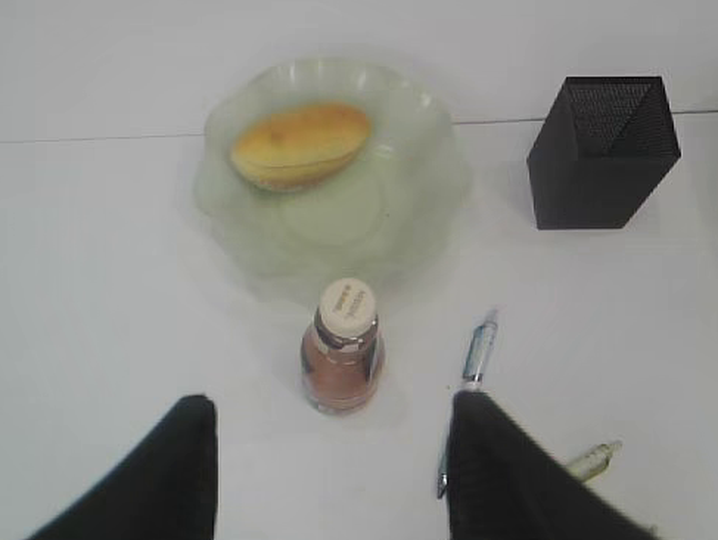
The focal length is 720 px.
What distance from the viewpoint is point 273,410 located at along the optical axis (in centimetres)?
54.1

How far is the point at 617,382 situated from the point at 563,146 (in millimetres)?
182

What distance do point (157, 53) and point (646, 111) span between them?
42.7cm

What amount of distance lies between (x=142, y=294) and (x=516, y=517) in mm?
524

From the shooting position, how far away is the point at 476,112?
656 mm

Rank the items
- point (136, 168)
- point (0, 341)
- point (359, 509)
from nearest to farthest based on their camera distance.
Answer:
point (359, 509) → point (0, 341) → point (136, 168)

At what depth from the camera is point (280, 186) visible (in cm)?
57.9

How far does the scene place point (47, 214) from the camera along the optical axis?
1.961 ft

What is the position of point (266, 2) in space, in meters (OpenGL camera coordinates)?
(-0.090, 0.260, -0.697)

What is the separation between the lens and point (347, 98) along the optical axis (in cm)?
61.2

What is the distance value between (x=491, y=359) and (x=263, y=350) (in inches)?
6.92

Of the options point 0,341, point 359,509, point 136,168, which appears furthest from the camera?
point 136,168

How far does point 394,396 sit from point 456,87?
0.29 metres

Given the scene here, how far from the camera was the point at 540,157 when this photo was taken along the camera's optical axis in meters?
0.60

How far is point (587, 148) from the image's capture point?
62.4 cm

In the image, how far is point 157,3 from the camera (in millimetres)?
691

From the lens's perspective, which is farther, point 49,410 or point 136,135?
point 136,135

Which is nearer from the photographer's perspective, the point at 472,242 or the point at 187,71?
the point at 472,242

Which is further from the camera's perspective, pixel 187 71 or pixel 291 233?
pixel 187 71

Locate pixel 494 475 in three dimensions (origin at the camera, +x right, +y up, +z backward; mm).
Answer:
(17, -26, -94)

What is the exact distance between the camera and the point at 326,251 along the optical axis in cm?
59.1

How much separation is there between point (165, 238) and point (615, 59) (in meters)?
0.44

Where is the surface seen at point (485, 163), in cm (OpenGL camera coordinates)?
(11.0, 9.3, -63.6)
